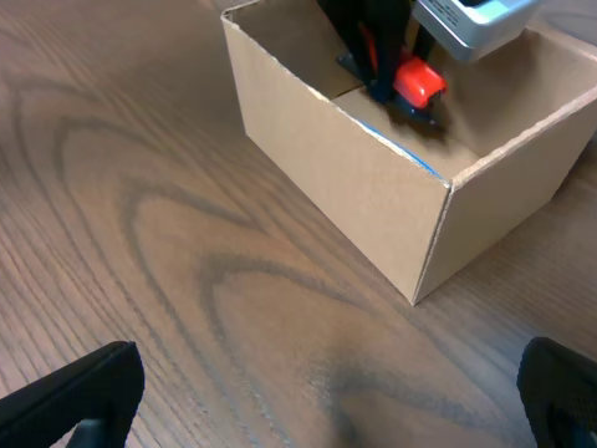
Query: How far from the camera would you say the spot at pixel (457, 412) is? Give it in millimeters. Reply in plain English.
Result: In camera coordinates, the spot at pixel (457, 412) has a depth of 191 mm.
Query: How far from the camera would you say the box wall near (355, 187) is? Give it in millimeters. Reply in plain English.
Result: In camera coordinates, the box wall near (355, 187) has a depth of 216 mm.
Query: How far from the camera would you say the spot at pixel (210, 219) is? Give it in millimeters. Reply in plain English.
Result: In camera coordinates, the spot at pixel (210, 219) has a depth of 277 mm.
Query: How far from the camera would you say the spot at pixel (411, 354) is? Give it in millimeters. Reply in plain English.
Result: In camera coordinates, the spot at pixel (411, 354) has a depth of 211 mm.
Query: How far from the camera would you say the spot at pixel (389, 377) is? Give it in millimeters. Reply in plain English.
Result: In camera coordinates, the spot at pixel (389, 377) has a depth of 204 mm.
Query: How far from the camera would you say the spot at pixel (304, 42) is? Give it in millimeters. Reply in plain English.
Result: In camera coordinates, the spot at pixel (304, 42) has a depth of 300 mm.
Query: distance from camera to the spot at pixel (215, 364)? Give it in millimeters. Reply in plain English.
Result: The depth of the spot at pixel (215, 364) is 216 mm.
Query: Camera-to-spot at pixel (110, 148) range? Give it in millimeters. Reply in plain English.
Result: The distance from the camera to the spot at pixel (110, 148) is 330 mm.
